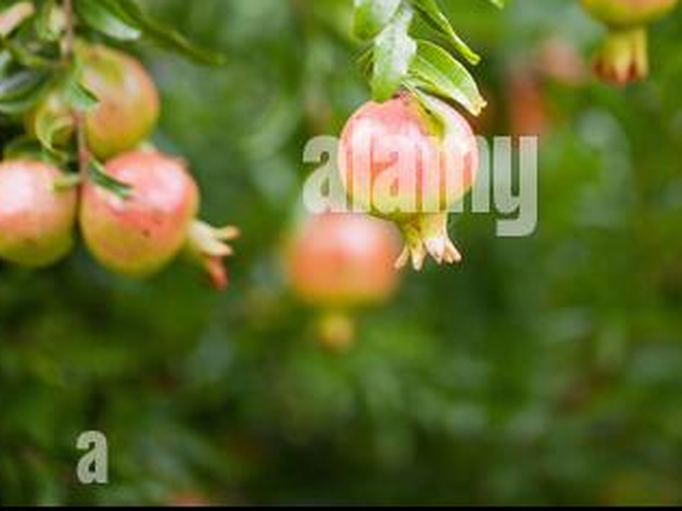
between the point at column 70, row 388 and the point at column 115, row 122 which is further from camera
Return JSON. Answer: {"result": "point at column 70, row 388"}
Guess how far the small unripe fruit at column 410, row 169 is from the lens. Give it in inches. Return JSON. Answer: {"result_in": 24.7}
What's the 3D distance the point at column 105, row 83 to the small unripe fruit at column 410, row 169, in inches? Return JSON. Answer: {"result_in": 5.3}
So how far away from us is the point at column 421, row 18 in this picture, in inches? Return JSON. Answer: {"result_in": 25.5}
